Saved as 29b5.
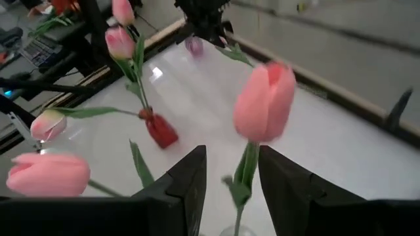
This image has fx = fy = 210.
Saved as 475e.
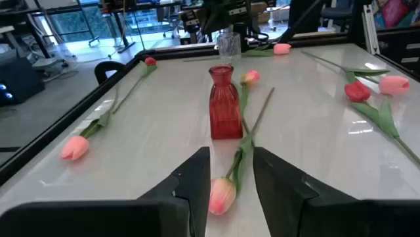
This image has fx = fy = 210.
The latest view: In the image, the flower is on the right.
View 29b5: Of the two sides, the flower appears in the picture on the left.
